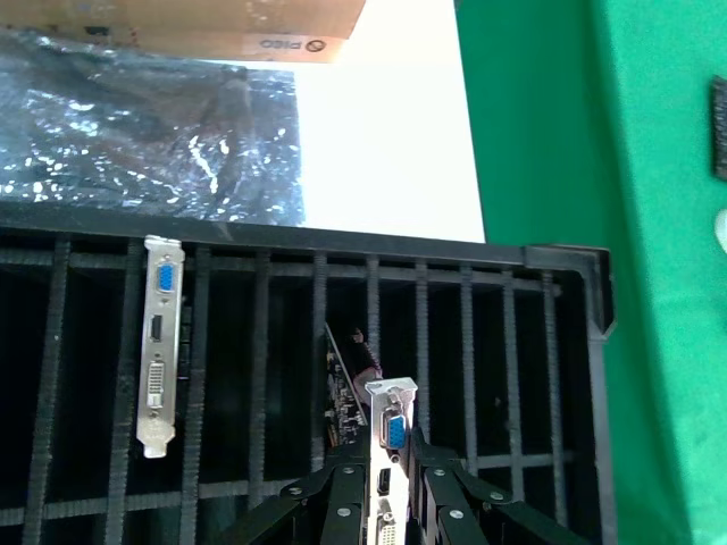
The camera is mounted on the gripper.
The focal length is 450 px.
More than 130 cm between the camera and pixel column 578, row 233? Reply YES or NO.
NO
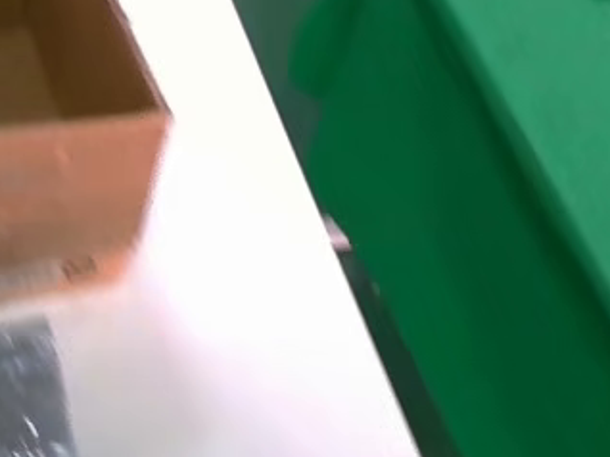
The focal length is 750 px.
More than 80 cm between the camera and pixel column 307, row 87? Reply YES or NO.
YES
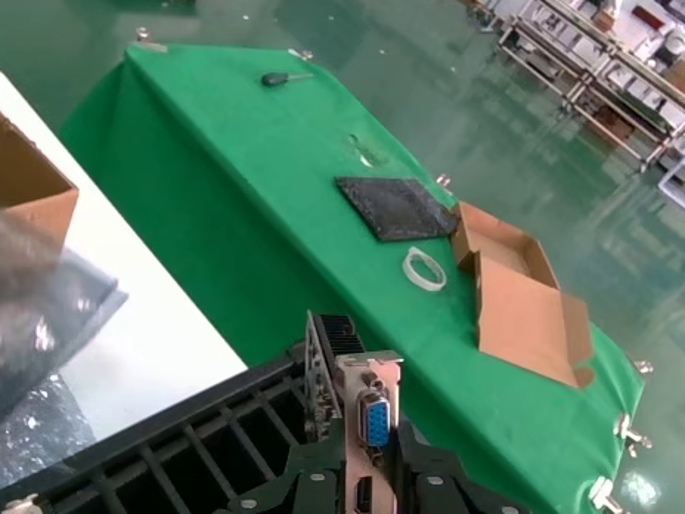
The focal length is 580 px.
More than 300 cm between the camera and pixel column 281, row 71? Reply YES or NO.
NO
